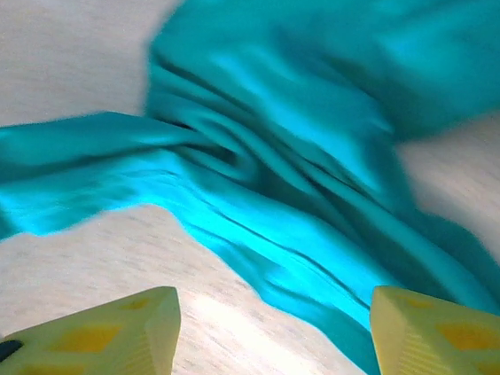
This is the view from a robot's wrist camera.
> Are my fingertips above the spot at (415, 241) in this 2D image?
no
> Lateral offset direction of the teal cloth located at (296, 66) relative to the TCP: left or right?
right
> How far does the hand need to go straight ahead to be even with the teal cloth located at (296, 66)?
roughly 13.3 centimeters
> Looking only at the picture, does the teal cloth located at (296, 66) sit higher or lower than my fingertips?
higher
